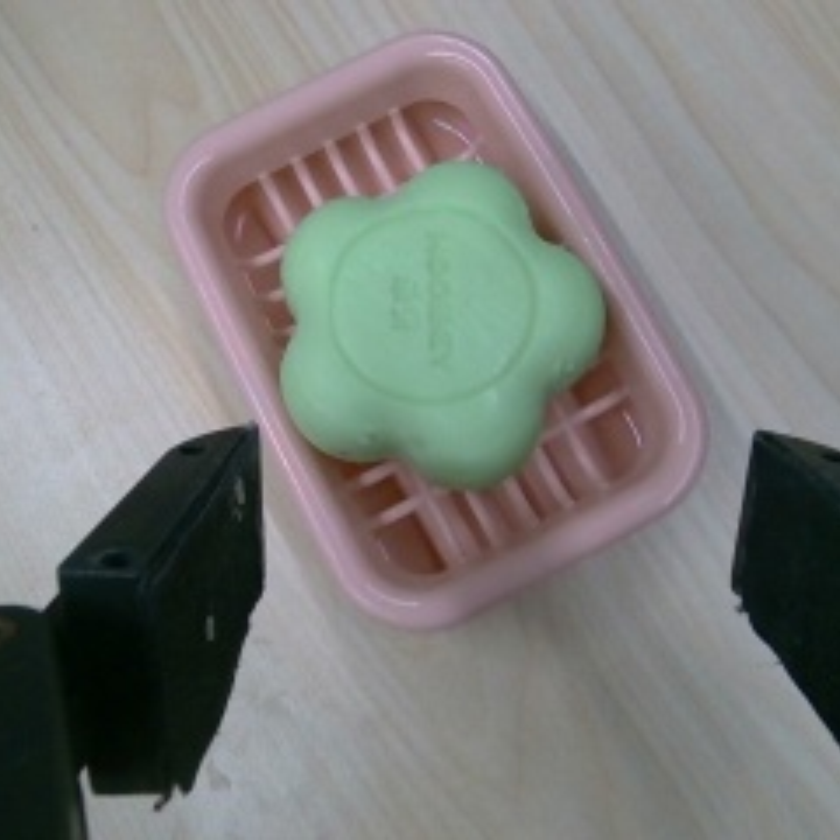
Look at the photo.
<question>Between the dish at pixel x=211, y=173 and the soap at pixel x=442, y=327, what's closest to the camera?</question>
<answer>the soap</answer>
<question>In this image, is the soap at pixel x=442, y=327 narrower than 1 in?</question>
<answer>no</answer>
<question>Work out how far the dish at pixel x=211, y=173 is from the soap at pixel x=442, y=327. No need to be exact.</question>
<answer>7 cm</answer>
